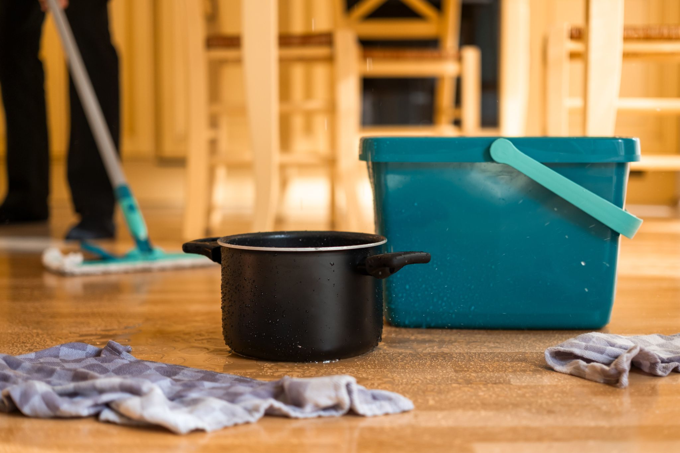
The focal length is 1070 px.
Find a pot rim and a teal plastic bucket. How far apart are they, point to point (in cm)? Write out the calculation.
Pot rim: pixel (330, 249), depth ~ 125.7 cm
Teal plastic bucket: pixel (499, 231), depth ~ 144.9 cm
Difference in the image plane ~ 22.8 cm
Depth difference = 144.9 - 125.7 = 19.2 cm
Distance = sqrt(difference in the image plane**2 + depth difference**2) = sqrt(22.8**2 + 19.2**2) = 29.8 cm
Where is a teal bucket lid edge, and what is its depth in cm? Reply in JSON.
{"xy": [483, 149], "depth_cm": 143.2}
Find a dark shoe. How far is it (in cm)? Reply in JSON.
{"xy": [92, 229], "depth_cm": 262.3}
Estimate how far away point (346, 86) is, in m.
2.550
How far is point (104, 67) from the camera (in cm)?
259.4
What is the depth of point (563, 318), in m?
1.459
